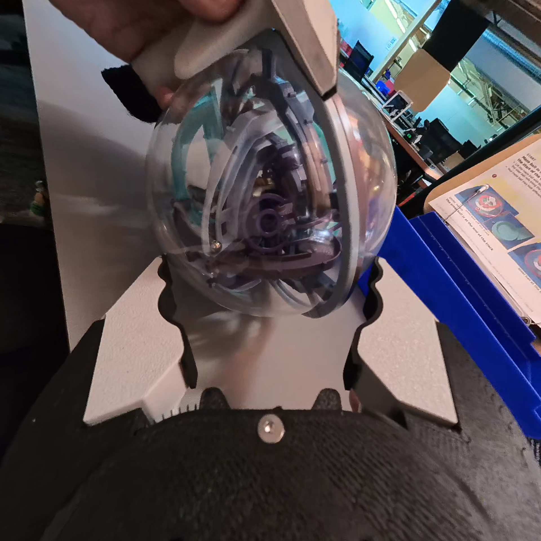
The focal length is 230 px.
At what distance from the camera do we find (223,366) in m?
0.17

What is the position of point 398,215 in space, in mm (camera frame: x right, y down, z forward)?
(153, -65, 272)

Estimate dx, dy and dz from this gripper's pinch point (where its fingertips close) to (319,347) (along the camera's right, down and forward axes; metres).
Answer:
(0.049, 0.091, 0.074)

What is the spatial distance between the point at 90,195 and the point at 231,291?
0.490 ft

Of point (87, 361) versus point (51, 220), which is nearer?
point (87, 361)

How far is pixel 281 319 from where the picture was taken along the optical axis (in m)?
0.22

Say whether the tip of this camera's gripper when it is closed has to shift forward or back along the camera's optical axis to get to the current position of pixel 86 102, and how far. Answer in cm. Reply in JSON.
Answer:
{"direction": "forward", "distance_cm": 6.6}

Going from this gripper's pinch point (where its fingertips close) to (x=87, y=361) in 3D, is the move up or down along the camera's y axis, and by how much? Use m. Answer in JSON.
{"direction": "down", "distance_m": 0.041}

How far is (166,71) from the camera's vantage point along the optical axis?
135mm

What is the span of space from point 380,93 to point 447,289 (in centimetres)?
597.4

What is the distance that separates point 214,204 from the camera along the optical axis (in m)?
0.10

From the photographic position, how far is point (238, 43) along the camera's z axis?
0.09 m

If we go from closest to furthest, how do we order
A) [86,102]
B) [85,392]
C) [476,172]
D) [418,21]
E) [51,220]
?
[85,392] → [51,220] → [86,102] → [476,172] → [418,21]

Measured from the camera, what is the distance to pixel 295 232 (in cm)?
9.4

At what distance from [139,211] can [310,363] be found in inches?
7.96

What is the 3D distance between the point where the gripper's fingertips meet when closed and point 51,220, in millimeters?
152

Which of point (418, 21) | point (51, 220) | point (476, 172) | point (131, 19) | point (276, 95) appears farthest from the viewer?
point (418, 21)

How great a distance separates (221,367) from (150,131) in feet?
0.84

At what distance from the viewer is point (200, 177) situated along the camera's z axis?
0.318ft

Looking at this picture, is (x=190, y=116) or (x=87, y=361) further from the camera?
(x=190, y=116)

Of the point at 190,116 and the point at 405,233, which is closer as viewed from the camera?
the point at 190,116

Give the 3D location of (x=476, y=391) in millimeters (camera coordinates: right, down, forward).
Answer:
(55, 32, 61)

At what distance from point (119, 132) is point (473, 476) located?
1.034ft

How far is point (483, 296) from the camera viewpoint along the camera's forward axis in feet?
1.22

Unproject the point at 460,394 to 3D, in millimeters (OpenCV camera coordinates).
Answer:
(50, 33, 60)

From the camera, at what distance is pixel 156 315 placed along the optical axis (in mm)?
83
